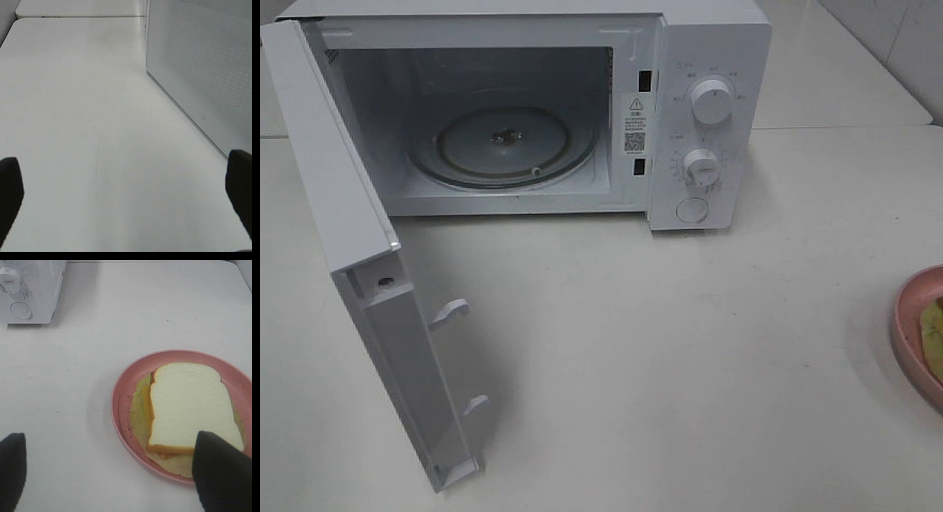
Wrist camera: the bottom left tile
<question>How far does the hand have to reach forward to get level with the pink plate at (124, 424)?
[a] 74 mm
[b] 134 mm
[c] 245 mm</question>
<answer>[c] 245 mm</answer>
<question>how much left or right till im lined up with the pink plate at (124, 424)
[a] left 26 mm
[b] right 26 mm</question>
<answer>[b] right 26 mm</answer>
